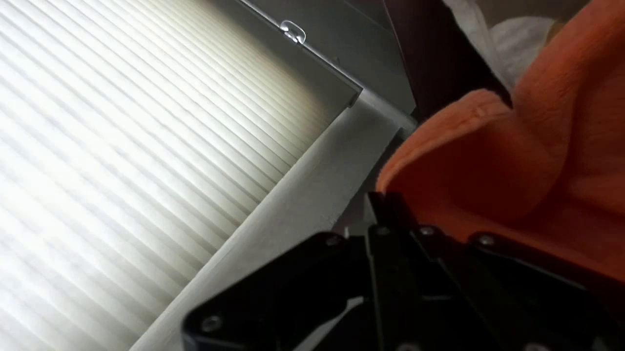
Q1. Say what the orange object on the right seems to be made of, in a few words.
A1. Soft, fuzzy fabric

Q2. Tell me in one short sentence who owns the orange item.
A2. I can't tell who owns it from the photo.

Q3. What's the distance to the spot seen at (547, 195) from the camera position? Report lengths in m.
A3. 0.192 metres

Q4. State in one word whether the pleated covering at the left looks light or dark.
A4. Light

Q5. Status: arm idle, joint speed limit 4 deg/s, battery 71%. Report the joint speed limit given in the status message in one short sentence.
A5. The joint speed limit is 4 deg/s.

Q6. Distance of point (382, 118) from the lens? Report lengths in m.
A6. 0.623 metres

